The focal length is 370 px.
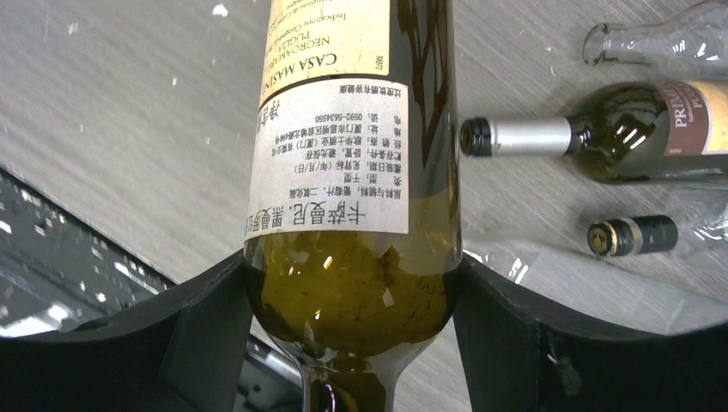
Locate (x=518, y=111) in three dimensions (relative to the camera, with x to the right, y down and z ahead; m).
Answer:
(0.128, -0.080, 0.298)

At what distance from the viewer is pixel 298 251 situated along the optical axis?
0.318 ft

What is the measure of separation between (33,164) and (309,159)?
292mm

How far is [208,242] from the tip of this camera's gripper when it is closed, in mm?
186

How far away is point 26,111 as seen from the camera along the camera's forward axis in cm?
27.2

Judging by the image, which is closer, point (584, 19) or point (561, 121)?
point (561, 121)

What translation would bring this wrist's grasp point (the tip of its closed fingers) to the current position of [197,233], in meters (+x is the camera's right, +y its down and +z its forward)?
(-0.125, 0.000, 0.143)

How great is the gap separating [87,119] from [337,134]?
0.880 feet

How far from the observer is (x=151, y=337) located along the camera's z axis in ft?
0.228

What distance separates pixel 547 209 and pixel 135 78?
342mm

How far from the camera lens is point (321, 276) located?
0.095 meters

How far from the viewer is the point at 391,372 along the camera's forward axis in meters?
0.106

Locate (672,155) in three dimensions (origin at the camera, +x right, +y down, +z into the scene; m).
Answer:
(0.204, -0.036, 0.240)

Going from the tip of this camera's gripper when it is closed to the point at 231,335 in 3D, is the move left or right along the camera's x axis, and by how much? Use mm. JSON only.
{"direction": "left", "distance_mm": 36}

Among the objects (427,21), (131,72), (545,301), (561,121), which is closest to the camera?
(545,301)

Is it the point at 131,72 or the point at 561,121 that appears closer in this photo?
the point at 561,121

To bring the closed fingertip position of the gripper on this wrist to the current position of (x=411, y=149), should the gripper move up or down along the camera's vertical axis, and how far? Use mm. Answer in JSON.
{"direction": "up", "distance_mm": 35}

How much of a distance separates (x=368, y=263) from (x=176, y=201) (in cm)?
24.2

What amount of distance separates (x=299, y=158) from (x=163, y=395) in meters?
0.064

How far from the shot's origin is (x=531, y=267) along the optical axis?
0.315 meters

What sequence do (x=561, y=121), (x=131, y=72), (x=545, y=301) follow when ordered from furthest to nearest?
(x=131, y=72) → (x=561, y=121) → (x=545, y=301)

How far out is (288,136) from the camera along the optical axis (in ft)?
0.352

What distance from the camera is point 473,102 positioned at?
29.5cm

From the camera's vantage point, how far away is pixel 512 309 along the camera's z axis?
8.5 cm

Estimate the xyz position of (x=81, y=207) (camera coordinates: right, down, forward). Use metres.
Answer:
(-0.214, -0.003, 0.283)

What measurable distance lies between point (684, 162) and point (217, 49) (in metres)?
0.335
